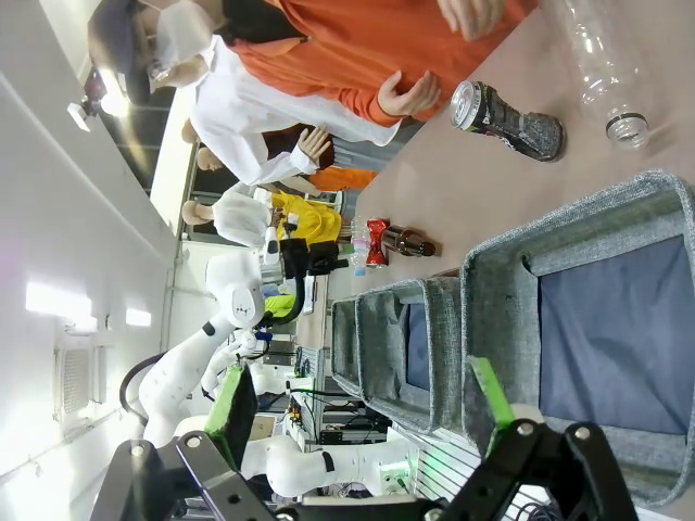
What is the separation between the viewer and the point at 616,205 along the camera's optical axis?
24.5 centimetres

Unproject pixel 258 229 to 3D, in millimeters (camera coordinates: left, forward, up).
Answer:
(572, 2471, 245)

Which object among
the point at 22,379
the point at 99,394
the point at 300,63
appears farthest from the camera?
the point at 99,394

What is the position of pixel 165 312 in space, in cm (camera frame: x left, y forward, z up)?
(242.7, 483.8, -58.6)

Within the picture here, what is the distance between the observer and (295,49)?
64.9cm

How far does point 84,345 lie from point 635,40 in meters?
3.378

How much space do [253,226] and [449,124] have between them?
1.940 m

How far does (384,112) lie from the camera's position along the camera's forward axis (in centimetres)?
72.5

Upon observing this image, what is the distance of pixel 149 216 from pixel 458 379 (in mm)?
4244

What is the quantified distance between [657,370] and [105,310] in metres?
3.659

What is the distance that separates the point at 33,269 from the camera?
1829 mm

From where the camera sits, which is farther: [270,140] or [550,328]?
[270,140]

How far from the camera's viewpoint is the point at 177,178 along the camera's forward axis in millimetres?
4837

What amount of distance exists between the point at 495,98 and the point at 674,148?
0.194 meters

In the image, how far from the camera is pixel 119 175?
2978mm

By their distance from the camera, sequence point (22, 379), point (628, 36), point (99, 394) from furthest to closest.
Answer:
point (99, 394) → point (22, 379) → point (628, 36)

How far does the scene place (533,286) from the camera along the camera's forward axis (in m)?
0.422

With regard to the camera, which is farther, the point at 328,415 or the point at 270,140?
the point at 328,415

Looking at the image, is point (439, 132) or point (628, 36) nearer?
point (628, 36)

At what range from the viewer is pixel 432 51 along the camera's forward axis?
62.1 cm

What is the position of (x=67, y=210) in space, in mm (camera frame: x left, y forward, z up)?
(1919, 2203, 396)

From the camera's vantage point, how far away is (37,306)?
1885 mm

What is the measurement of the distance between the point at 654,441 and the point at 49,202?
278.3 centimetres
